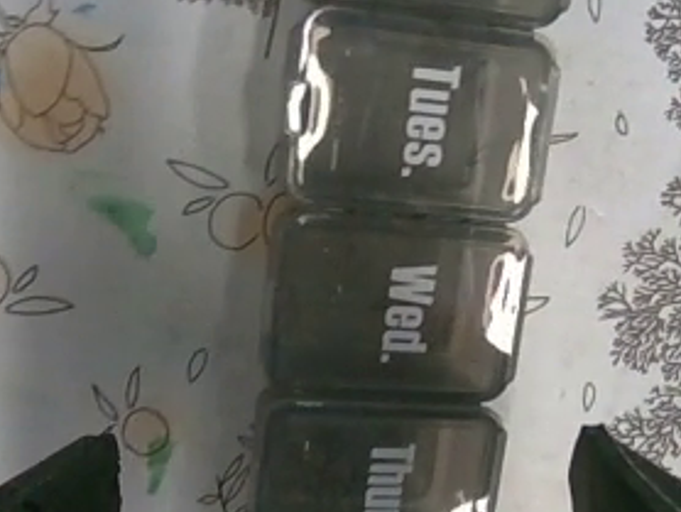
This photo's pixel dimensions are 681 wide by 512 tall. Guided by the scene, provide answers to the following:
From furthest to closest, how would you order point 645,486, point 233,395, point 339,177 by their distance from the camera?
point 233,395 > point 339,177 > point 645,486

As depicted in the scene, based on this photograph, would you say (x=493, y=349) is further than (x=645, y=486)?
Yes

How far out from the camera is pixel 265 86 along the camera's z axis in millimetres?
157

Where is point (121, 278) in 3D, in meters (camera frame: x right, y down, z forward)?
(-0.036, 0.004, 0.157)

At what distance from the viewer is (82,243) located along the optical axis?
155 millimetres

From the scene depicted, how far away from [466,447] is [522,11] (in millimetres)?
66

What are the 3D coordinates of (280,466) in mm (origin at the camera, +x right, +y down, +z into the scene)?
(-9, 32, 144)

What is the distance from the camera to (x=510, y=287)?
0.483ft

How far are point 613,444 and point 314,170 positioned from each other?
0.191ft

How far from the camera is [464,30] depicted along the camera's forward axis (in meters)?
0.139

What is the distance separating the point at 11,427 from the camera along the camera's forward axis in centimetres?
15.7

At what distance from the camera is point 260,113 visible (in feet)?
0.517

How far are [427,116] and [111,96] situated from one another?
5.0 cm

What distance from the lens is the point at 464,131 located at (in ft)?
0.463

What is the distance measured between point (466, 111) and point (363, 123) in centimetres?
1.5

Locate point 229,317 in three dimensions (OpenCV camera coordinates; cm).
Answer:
(-1.9, 1.0, 16.2)

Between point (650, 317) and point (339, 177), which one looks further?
point (650, 317)

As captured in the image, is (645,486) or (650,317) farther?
(650,317)

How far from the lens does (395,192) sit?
0.462 ft

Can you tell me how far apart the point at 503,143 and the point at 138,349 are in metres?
0.068

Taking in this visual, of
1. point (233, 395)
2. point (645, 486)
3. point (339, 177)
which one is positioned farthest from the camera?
point (233, 395)

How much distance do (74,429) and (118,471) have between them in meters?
0.010

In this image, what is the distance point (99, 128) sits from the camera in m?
0.152
